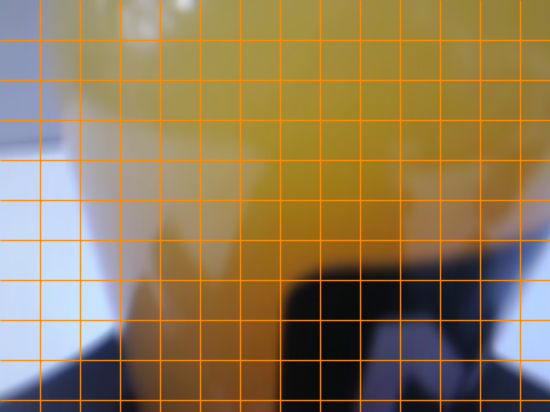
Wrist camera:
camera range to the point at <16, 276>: 0.149 metres
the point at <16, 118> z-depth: 0.231 metres
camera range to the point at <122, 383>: 0.069 metres
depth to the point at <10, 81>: 0.221 metres
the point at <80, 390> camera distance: 0.066 metres
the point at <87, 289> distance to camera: 0.146 metres
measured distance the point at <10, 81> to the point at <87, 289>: 0.139 metres
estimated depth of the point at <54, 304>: 0.140 metres
